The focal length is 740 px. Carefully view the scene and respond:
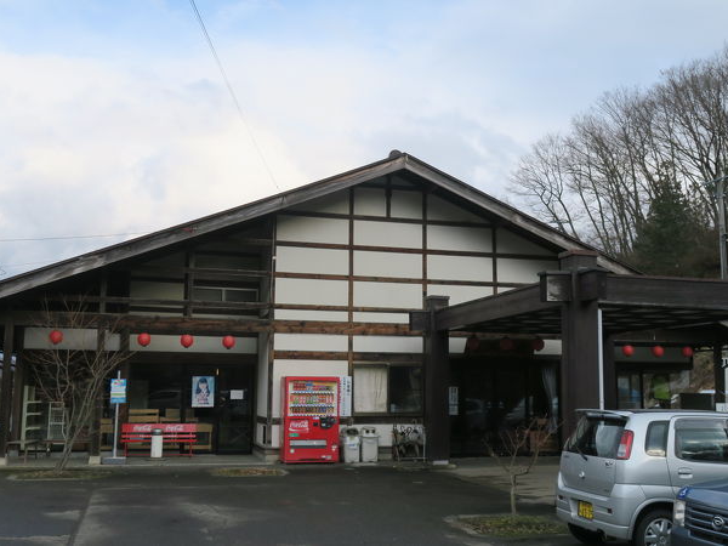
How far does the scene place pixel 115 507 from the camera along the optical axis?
36.1 feet

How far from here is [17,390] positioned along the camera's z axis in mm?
17207

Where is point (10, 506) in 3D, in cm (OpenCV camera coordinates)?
(-518, 342, 1087)

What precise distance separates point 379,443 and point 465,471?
251 centimetres

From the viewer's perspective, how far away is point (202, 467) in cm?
1614

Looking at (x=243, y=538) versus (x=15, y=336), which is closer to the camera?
(x=243, y=538)

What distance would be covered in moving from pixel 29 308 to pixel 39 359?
1.30 meters

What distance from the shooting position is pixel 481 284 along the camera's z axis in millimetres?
19272

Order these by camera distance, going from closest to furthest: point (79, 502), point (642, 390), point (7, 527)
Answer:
point (7, 527) → point (79, 502) → point (642, 390)

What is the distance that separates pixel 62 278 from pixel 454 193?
364 inches

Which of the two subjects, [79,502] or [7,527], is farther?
[79,502]

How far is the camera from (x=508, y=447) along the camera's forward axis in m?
18.9

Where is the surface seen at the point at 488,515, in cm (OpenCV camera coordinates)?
(181, 351, 1071)

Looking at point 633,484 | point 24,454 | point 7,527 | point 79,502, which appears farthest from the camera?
point 24,454

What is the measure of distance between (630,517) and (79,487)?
9490mm

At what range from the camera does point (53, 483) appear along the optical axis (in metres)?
13.4

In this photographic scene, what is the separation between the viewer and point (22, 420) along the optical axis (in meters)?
17.6

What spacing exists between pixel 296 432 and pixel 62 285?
21.4 ft

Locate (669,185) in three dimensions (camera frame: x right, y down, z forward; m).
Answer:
(16.21, -4.67, 39.12)

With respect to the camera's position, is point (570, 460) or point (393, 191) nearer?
point (570, 460)

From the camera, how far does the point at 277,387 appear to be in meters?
17.5

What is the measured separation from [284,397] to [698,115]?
3265 cm

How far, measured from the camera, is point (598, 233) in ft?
153
